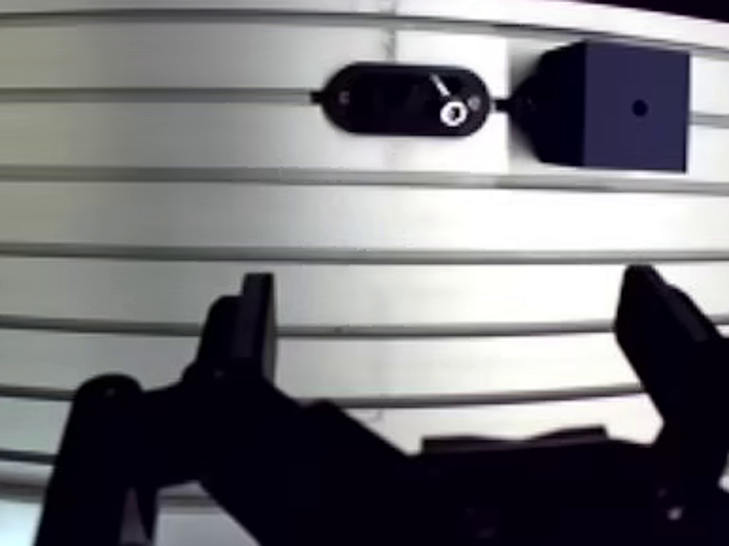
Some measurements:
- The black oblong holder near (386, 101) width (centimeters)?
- around 4.4 cm
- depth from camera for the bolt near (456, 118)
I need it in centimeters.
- around 44.9 cm
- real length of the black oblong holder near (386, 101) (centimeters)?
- around 11.7 cm
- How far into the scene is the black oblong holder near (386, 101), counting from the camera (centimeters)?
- around 44.6 cm
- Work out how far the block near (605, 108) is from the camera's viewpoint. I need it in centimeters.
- around 39.7 cm
